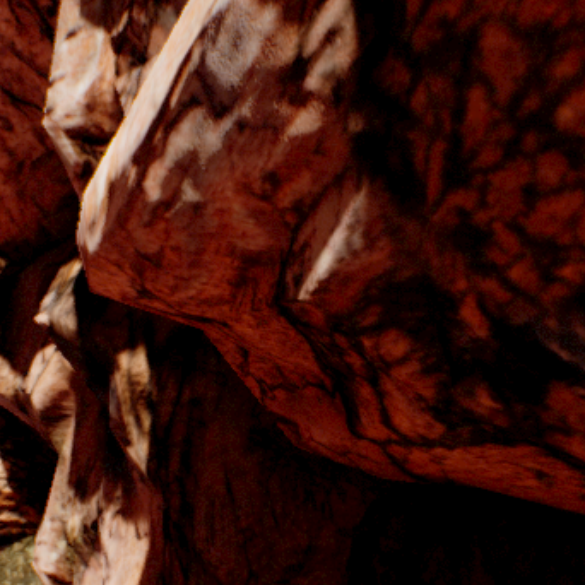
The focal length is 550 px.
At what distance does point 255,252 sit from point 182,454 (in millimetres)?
7448

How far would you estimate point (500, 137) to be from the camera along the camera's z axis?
4.17 metres

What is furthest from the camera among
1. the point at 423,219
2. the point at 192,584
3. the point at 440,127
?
the point at 192,584

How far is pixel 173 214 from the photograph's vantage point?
21.9 ft

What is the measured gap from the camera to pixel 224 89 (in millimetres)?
6054

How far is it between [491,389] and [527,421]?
413 mm

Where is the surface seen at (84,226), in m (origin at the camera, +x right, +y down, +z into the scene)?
(-3.13, -0.92, 8.46)

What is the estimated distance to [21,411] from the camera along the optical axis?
76.8 feet

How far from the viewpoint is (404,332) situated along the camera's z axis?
545 centimetres

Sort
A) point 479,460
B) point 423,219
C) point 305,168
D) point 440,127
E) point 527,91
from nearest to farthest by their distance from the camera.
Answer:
point 527,91
point 440,127
point 423,219
point 305,168
point 479,460

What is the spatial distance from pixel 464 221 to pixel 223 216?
2.85 meters

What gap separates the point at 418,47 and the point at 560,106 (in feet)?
4.52

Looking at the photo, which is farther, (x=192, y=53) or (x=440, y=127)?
(x=192, y=53)

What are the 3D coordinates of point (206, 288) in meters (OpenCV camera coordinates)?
(-1.20, -0.01, 7.65)

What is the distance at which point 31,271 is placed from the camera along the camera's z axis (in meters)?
25.0

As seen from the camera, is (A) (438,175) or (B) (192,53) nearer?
(A) (438,175)

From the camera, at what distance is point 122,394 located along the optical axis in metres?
14.0

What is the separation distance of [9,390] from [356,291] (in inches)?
889

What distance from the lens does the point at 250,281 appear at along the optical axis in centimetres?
727

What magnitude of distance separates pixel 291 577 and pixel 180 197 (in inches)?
271

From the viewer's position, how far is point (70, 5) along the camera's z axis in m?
13.2

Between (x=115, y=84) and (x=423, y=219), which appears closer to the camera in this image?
(x=423, y=219)

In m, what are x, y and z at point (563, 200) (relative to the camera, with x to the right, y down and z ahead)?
(1.83, -0.58, 3.90)
